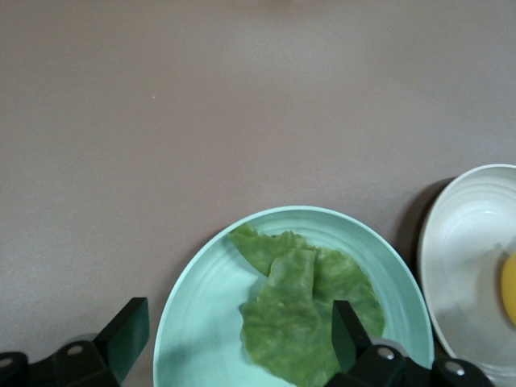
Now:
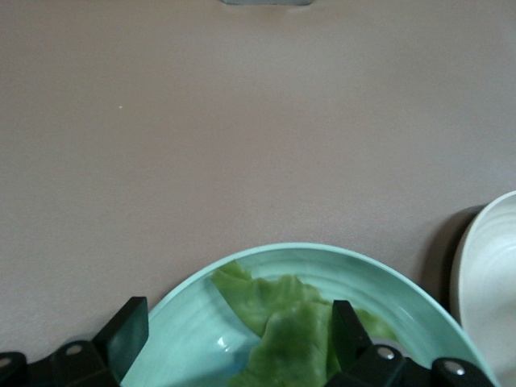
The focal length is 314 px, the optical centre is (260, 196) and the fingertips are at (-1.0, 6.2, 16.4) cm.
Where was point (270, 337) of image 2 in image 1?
[273, 277]
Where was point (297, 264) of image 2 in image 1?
[294, 219]
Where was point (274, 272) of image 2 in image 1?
[276, 226]
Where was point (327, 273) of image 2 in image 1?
[317, 226]
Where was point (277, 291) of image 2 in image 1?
[278, 244]
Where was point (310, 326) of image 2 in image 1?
[301, 267]
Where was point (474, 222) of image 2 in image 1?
[443, 192]
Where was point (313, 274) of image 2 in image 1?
[305, 227]
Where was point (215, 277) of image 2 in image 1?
[231, 234]
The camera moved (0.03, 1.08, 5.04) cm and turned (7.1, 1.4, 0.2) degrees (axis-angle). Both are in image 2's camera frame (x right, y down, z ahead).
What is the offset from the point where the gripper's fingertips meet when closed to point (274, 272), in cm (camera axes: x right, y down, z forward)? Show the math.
Same point in image 1: (276, 226)
Lens distortion: small
Without the rotation = (276, 226) rotated by (-7.1, -1.4, -0.2) degrees = (269, 266)
Shift in y = 266 - 272 = -6 px, too small to triangulate
Depth by eye ≈ 17.0 cm
Right of the camera = (x - centre x) × depth / focal length = (274 - 260) × 17.0 / 314 = 0.8 cm
Down from the camera = (y - centre y) × depth / focal length = (272 - 196) × 17.0 / 314 = 4.1 cm
Offset = (right, down, depth) - fingertips = (0.8, 4.1, 17.0) - (-1.0, 6.2, 16.4) = (1.8, -2.1, 0.6) cm
Between the fingers? no
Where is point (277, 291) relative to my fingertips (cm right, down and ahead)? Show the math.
Same point in image 1: (278, 244)
Lens distortion: small
Without the rotation = (278, 244) rotated by (-7.1, -1.4, -0.2) degrees = (271, 285)
Shift in x = 271 - 277 = -6 px, too small to triangulate
Depth by eye ≈ 16.3 cm
Right of the camera = (x - centre x) × depth / focal length = (277 - 260) × 16.3 / 314 = 0.9 cm
Down from the camera = (y - centre y) × depth / focal length = (291 - 196) × 16.3 / 314 = 4.9 cm
Offset = (right, down, depth) - fingertips = (0.9, 4.9, 16.3) - (-1.0, 6.2, 16.4) = (1.9, -1.3, -0.1) cm
Between the fingers? maybe
